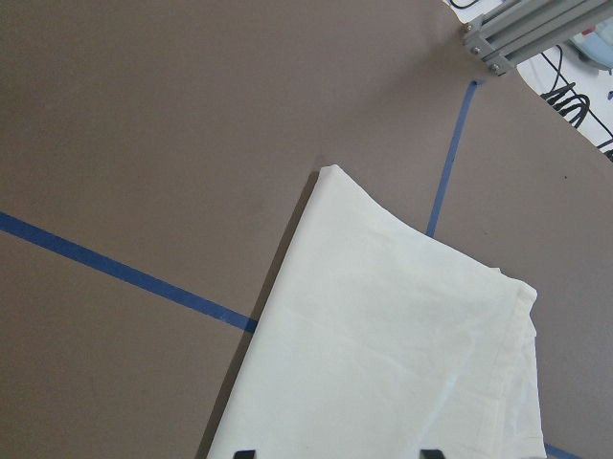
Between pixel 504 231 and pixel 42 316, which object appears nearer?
pixel 42 316

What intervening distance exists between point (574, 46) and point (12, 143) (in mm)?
861

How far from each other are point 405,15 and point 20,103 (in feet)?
1.210

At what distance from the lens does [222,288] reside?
1.095ft

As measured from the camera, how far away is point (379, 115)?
0.431m

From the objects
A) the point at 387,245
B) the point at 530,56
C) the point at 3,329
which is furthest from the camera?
the point at 530,56

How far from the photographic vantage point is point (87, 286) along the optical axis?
29.0cm

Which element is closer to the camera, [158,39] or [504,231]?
[158,39]

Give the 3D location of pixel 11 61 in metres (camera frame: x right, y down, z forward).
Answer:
(-0.191, -0.111, 0.287)

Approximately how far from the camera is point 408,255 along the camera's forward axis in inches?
16.79

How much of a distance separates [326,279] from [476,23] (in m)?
0.336

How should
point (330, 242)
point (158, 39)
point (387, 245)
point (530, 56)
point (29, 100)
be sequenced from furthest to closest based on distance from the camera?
1. point (530, 56)
2. point (387, 245)
3. point (330, 242)
4. point (158, 39)
5. point (29, 100)

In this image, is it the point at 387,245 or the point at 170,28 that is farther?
the point at 387,245

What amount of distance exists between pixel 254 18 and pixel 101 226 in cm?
21.7

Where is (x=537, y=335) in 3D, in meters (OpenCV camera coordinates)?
(0.260, 0.117, 0.502)

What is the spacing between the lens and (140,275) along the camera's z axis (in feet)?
1.006

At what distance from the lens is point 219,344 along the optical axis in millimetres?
327

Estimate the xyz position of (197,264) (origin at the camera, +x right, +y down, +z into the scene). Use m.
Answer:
(-0.080, 0.024, 0.327)

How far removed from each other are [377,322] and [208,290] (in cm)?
15.8

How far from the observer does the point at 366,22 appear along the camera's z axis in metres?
0.439

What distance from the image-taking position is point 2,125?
0.917 ft

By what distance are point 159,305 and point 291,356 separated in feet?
0.363

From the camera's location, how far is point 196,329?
32.0cm
